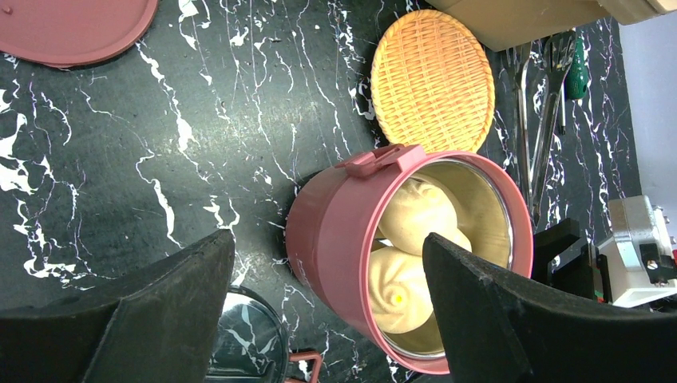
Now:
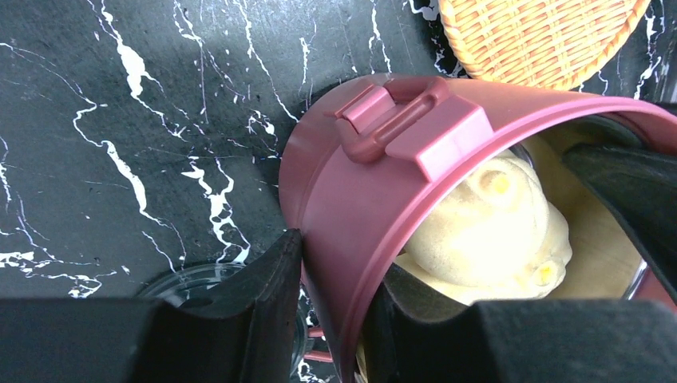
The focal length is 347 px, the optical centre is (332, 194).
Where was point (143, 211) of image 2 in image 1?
[169, 235]
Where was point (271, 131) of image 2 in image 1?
[268, 181]
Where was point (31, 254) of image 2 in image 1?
[73, 266]
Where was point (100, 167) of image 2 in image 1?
[146, 198]
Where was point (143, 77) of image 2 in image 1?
[189, 139]
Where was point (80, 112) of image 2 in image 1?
[142, 158]
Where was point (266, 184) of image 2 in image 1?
[262, 220]
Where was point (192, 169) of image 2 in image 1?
[211, 205]
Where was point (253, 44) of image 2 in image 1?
[262, 124]
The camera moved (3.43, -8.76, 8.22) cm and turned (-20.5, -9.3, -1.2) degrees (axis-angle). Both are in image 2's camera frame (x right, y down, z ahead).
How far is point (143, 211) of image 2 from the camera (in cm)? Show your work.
In image 1: (169, 235)
Lens distortion: small
With the camera's turn undone = (169, 235) rotated by (20.5, 9.3, 1.2) degrees = (231, 107)
Disparity in y = 107 - 211 = -104 px
Pixels from centre = 107 - 194 = -87 px
Depth = (focal length * move down - pixels from centre * move ahead) / disparity = (347 * (-8.76) - (-87) * 8.22) / (-104) = (-3039.72 - (-715.14)) / (-104) = -2324.58 / (-104) = 22.4 cm
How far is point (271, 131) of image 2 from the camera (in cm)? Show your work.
In image 1: (268, 181)
Lens distortion: small
With the camera's turn undone = (268, 181) rotated by (20.5, 9.3, 1.2) degrees = (324, 50)
Disparity in y = 50 - 131 = -81 px
Pixels from centre = 50 - 194 = -144 px
Depth = (focal length * move down - pixels from centre * move ahead) / disparity = (347 * (-8.76) - (-144) * 8.22) / (-81) = (-3039.72 - (-1183.68)) / (-81) = -1856.04 / (-81) = 22.9 cm
